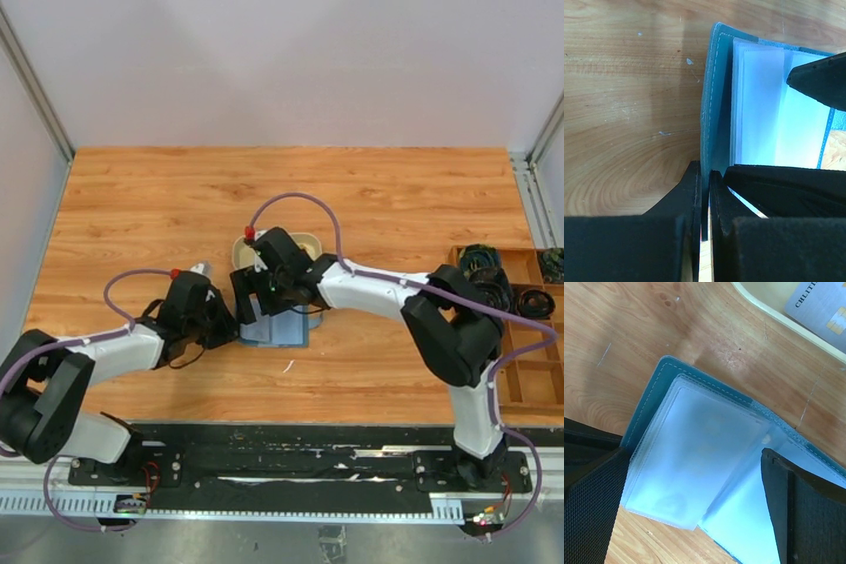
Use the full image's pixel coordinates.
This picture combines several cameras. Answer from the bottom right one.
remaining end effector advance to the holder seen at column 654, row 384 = 2.3 centimeters
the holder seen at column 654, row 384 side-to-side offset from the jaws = 2.1 centimeters left
